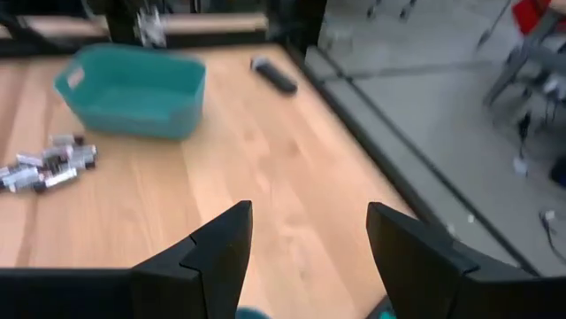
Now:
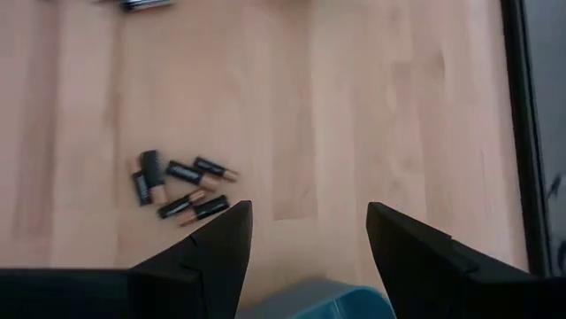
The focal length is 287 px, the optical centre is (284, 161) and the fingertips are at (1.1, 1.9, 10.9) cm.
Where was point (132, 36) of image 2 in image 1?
[43, 208]
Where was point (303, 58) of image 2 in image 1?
[183, 180]
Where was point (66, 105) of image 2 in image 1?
out of view
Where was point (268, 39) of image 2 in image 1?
[153, 178]
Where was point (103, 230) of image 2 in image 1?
out of view
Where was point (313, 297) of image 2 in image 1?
out of view
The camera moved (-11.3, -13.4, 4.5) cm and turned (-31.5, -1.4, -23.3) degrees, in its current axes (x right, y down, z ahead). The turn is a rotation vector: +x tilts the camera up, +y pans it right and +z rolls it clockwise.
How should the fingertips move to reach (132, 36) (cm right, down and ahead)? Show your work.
In image 1: (43, 208)
Lens distortion: small
With the camera's turn undone = (43, 208) rotated by (31.5, 1.4, 23.3) degrees = (51, -70)
Disparity in y = -70 − 36 = -106 px
Pixels from centre = -70 − 161 = -231 px
Depth = (focal length × move down − pixels from centre × move ahead) ÷ disparity = (287 × (-13.4) − (-231) × 4.5) ÷ (-106) = (-3845.8 − (-1039.5)) ÷ (-106) = -2806.3 ÷ (-106) = 26.5 cm
Right of the camera ≈ -14.2 cm
Down from the camera ≈ -11.6 cm
From the fingertips = (right, down, depth) − fingertips = (-14.2, -11.6, 26.5) − (1.1, 1.9, 10.9) = (-15.3, -13.5, 15.6) cm
Is that point where the fingertips would close? no
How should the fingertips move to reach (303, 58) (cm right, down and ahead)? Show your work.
In image 1: (183, 180)
Lens distortion: small
With the camera's turn undone = (183, 180) rotated by (31.5, 1.4, 23.3) degrees = (211, -35)
Disparity in y = -35 − 58 = -93 px
Pixels from centre = -35 − 161 = -196 px
Depth = (focal length × move down − pixels from centre × move ahead) ÷ disparity = (287 × (-13.4) − (-196) × 4.5) ÷ (-93) = (-3845.8 − (-882)) ÷ (-93) = -2963.8 ÷ (-93) = 31.9 cm
Right of the camera = (x − centre x) × depth ÷ focal length = (303 − 284) × 31.9 ÷ 287 = 2.1 cm
Down from the camera = (y − centre y) × depth ÷ focal length = (58 − 161) × 31.9 ÷ 287 = -11.4 cm
From the fingertips = (right, down, depth) − fingertips = (2.1, -11.4, 31.9) − (1.1, 1.9, 10.9) = (1.0, -13.3, 21.0) cm
Is that point where the fingertips would close? no
